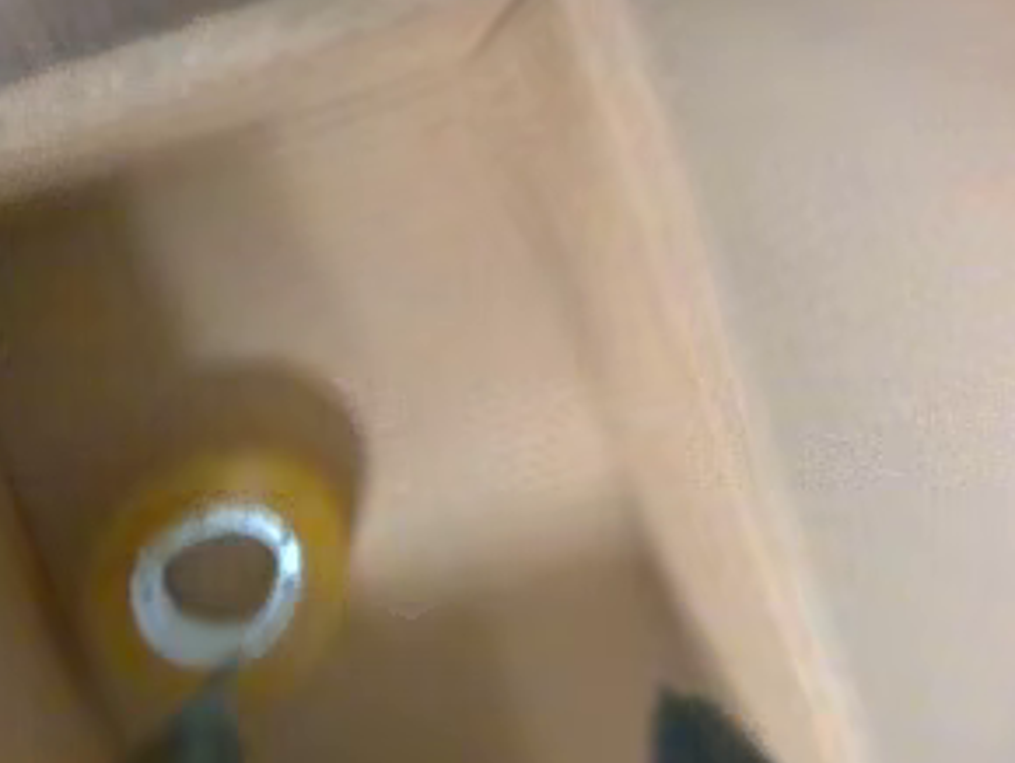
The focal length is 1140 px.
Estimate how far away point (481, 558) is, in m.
0.267
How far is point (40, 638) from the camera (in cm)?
24.5
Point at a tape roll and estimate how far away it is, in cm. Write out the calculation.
Position in the image: (232, 498)
Opposite edges: (79, 606), (345, 560)
Size in pixels = √((345 − 79)² + (606 − 560)²) = 270 px
Physical size ≈ 5.9 cm
Depth = focal length × physical size ÷ size in pixels = 1140 × 5.9 ÷ 270 = 24.9 cm
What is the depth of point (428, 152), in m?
0.255
